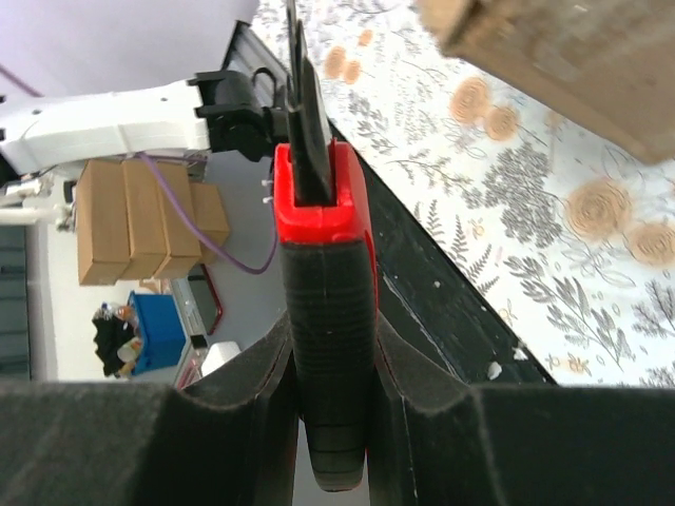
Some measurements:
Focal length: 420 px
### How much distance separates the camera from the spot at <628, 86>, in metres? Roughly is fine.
Roughly 0.16 m

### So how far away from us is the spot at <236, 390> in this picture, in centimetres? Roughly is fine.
Roughly 7 cm

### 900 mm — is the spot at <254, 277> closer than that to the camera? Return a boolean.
True

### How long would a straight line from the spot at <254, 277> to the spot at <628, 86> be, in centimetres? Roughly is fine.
Roughly 56 cm

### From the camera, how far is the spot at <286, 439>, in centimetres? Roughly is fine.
Roughly 10 cm

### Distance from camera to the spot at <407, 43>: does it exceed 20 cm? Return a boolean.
True

